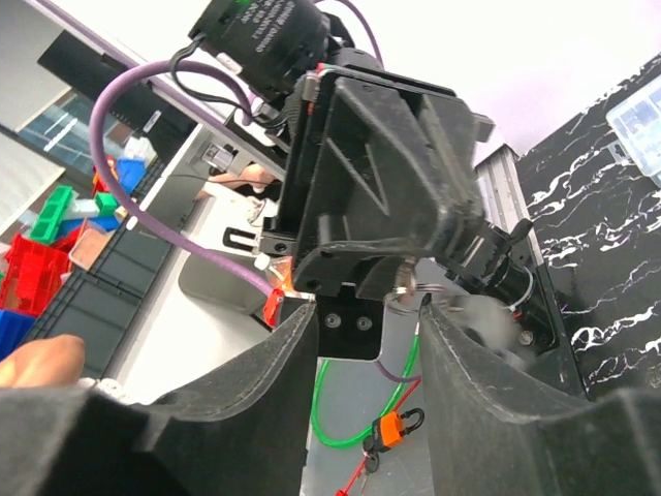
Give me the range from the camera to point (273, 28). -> 22.0 centimetres or so.
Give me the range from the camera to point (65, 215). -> 251.3 centimetres or so.
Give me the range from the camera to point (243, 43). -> 22.2 centimetres or so.
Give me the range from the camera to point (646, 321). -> 42.0 centimetres or so.
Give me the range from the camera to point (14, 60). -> 298.2 centimetres or so.
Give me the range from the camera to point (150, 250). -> 256.0 centimetres or so.
